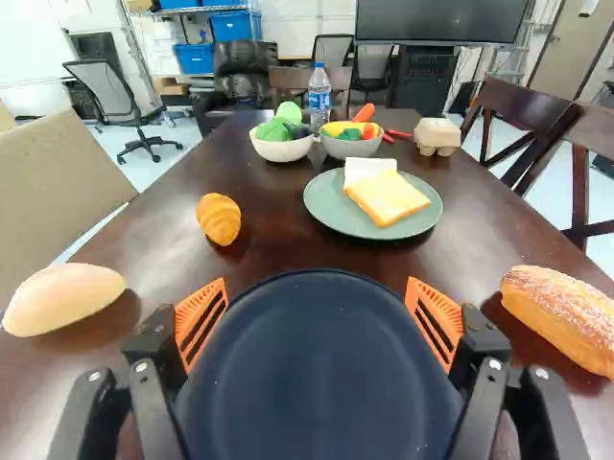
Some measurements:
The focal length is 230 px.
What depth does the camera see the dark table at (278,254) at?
roughly 34.8 cm
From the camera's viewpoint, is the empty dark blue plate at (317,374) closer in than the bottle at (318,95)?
yes
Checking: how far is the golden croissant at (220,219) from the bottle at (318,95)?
roughly 48.4 cm
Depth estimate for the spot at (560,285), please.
roughly 23.1 cm
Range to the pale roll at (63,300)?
roughly 23.6 cm
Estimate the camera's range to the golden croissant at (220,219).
roughly 35.8 cm
